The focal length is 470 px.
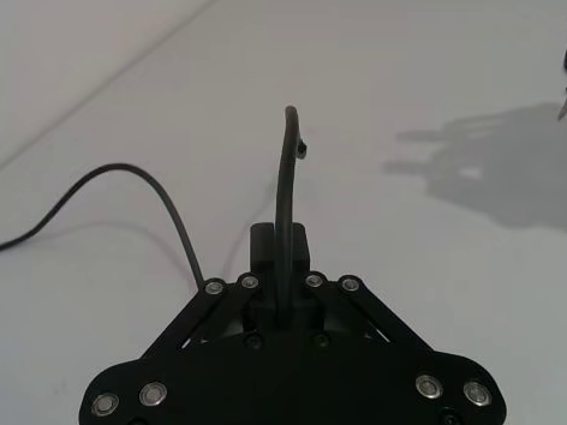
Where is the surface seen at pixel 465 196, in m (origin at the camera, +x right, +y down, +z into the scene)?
(0.118, -0.011, 0.314)

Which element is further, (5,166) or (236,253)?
(5,166)

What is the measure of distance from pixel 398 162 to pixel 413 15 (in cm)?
24.0

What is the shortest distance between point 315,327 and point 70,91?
1.477 ft

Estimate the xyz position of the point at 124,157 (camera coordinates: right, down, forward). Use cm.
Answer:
(-14.4, -4.9, 41.8)

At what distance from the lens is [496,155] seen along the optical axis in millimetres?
329

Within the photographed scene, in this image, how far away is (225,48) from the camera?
530 millimetres

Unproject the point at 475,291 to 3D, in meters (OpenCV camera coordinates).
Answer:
(0.105, 0.043, 0.268)

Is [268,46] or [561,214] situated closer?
[561,214]

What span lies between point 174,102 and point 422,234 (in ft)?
0.935

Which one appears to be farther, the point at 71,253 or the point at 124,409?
the point at 71,253

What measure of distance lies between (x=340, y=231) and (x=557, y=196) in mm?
133

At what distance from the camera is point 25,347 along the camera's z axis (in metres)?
0.298

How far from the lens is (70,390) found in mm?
272

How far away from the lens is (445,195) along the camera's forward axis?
321 mm

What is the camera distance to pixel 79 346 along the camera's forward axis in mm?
292

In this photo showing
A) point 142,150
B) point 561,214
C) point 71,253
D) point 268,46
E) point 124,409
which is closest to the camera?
point 124,409

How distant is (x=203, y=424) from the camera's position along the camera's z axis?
3.95 inches

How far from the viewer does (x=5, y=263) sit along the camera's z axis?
1.166ft

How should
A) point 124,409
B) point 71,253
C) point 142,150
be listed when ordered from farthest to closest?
1. point 142,150
2. point 71,253
3. point 124,409

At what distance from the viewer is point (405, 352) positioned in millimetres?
119

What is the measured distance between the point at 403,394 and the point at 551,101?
320 mm
